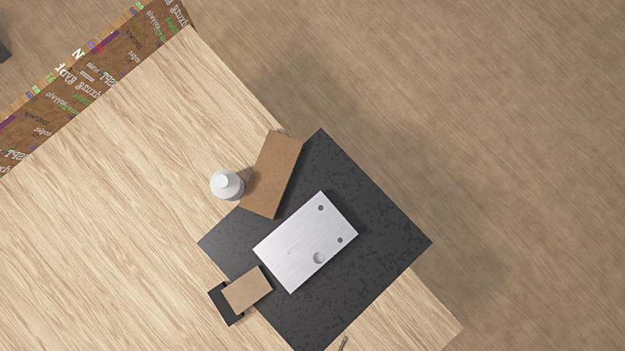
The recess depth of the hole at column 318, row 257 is 0.8 in.
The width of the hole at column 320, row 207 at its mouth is 0.5 in.
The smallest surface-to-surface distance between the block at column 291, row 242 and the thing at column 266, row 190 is 0.9 in.
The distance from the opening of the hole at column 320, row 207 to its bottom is 1.1 in.
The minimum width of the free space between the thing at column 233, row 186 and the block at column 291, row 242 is 4.8 in.
